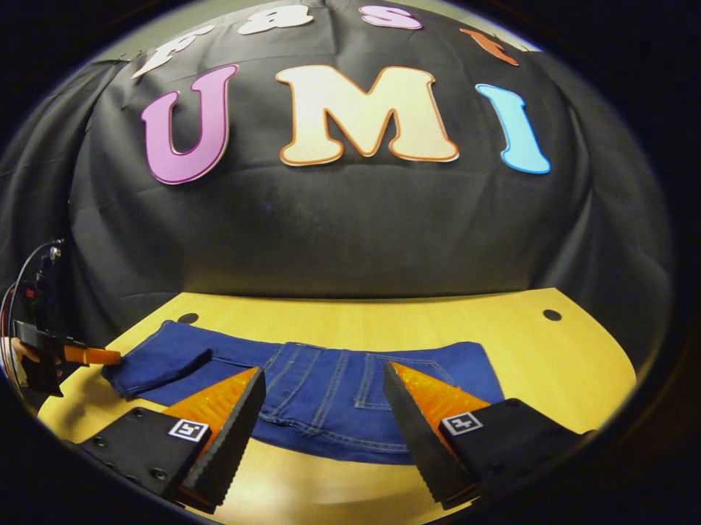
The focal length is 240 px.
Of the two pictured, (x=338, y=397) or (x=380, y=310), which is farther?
(x=380, y=310)

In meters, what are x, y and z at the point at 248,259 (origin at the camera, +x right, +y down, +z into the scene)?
(-0.247, -0.010, 0.529)

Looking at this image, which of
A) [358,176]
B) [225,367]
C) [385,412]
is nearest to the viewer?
[385,412]

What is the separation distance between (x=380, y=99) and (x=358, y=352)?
57.5cm

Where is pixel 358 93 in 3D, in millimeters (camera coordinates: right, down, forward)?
(33, -421, 385)

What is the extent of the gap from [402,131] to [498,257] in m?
0.396

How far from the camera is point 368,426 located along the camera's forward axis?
206 mm

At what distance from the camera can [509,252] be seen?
1.611ft

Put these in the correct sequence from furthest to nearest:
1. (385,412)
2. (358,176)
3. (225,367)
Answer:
(358,176), (225,367), (385,412)

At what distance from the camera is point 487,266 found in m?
0.510

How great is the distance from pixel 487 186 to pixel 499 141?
0.148 m

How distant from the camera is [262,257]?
1.721ft

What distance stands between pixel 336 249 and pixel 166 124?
599 mm

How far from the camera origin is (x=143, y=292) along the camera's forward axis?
1.980ft

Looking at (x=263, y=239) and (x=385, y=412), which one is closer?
(x=385, y=412)

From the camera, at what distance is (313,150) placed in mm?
420

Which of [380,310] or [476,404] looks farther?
[380,310]

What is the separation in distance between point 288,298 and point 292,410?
38.8cm

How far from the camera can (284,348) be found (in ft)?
1.188

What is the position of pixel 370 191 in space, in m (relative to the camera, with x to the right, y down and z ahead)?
(0.043, -0.163, 0.454)

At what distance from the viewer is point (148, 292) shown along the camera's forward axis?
0.604 metres

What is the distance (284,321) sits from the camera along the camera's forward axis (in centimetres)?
48.8

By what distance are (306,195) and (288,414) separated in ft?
1.437
